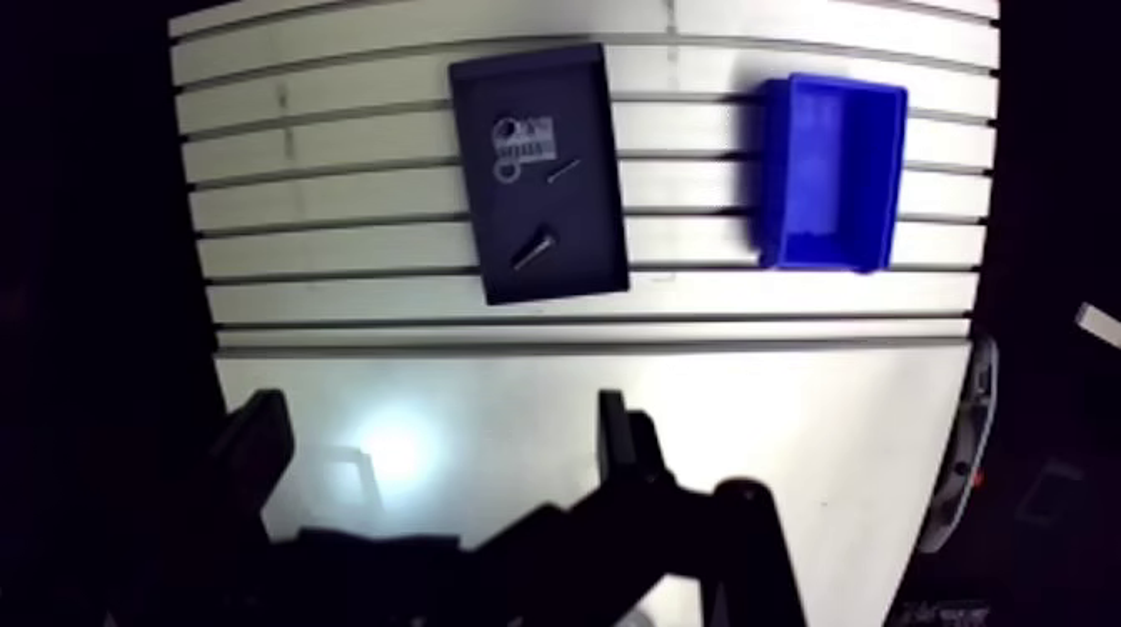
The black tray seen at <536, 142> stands 3.1cm high.
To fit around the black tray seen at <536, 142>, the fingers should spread 12.6cm.
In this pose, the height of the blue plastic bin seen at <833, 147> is 7.2cm.
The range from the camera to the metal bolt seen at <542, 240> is 54.5cm.
